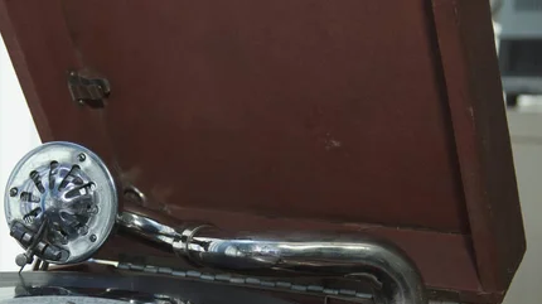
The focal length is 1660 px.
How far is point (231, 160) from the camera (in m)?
1.013
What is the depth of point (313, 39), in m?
0.910
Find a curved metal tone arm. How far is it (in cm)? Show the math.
Position in the image: (291, 257)
Edge pixels: (117, 220), (422, 285)
Apparent span = √((422 - 117)² + (285 - 220)²) = 312 px
Physical span ≈ 16.9 cm
Depth = focal length × physical span / apparent span = 1660 × 16.9 / 312 = 89.9 cm
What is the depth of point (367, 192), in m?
0.969
